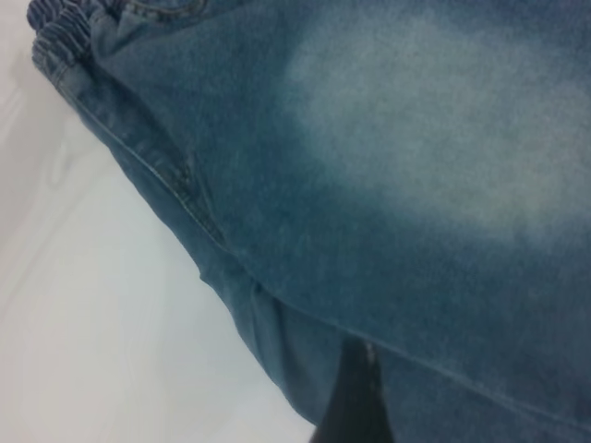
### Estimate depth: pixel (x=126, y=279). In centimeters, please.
38.3

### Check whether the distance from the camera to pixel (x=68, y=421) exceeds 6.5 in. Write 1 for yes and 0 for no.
1

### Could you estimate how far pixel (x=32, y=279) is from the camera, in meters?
0.436

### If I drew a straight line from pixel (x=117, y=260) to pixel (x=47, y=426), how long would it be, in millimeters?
122

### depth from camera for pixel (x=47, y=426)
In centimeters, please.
38.6

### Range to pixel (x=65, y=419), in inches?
15.1

